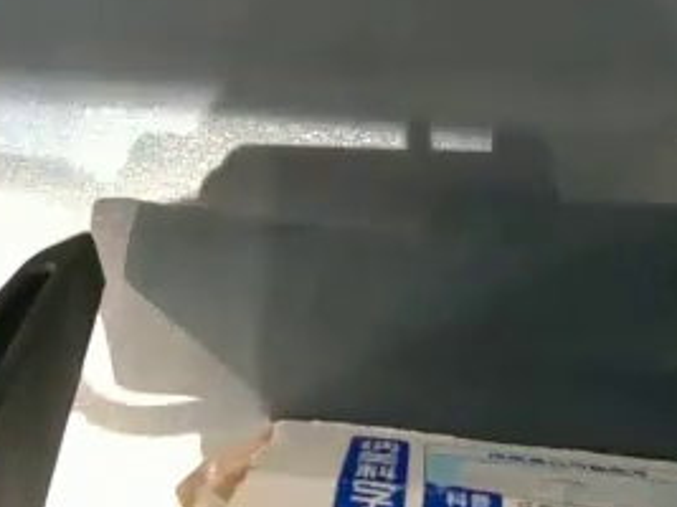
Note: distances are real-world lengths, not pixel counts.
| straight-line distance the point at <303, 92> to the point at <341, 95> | 6 mm |
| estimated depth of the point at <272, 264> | 145 mm |
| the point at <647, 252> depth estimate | 137 mm |
